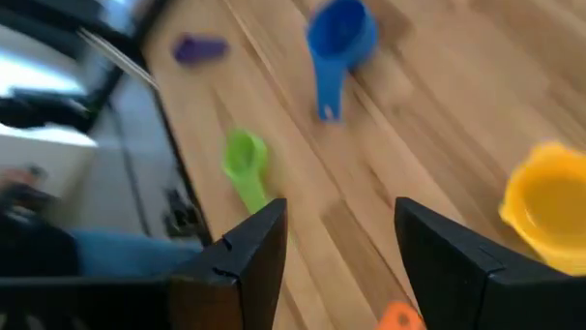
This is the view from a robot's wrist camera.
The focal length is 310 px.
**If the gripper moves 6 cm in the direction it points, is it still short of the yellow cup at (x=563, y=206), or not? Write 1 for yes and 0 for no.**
1

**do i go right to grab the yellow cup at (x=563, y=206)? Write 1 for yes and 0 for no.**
1

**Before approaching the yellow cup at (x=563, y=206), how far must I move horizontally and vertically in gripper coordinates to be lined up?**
18.4 cm to the right, then 6.6 cm down

